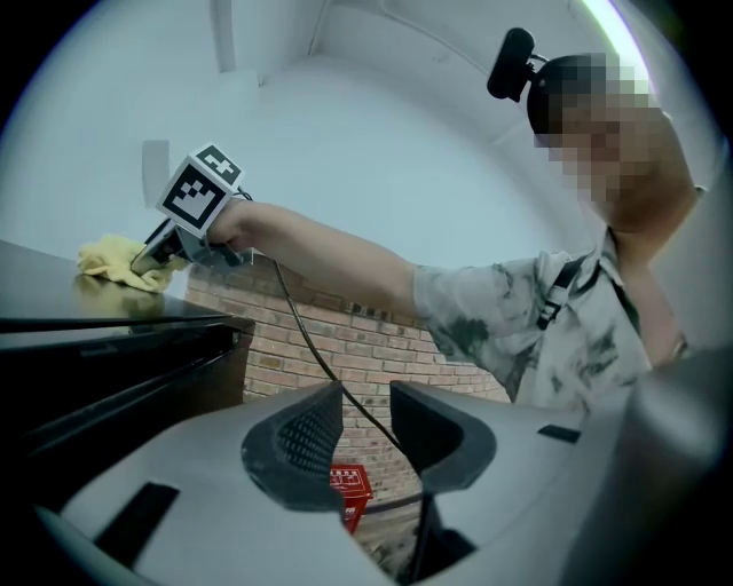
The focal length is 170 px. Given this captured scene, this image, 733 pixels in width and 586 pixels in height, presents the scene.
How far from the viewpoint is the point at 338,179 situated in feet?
1.932

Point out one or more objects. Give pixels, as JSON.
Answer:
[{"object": "cloth", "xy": [116, 262]}]

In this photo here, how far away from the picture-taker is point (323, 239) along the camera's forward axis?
0.692 ft

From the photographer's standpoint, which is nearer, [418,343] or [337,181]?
[337,181]

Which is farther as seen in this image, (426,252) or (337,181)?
(426,252)

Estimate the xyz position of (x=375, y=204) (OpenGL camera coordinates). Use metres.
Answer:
(0.033, 0.361, -0.636)

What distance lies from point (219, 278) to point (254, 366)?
1.256ft

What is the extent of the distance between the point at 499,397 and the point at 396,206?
161.6cm

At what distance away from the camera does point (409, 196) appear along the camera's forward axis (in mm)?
699

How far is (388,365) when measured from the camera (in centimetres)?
78.1

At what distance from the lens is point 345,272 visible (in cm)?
22.1

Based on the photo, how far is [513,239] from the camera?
1.024 metres

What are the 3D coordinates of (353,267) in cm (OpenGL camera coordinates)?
(-1.7, 3.6, -22.0)

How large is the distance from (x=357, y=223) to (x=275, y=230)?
45.9 cm

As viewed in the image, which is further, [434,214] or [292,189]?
[434,214]

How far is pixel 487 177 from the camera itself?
0.986 m

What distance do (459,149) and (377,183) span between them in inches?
34.08

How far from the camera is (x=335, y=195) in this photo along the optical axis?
58.2 cm
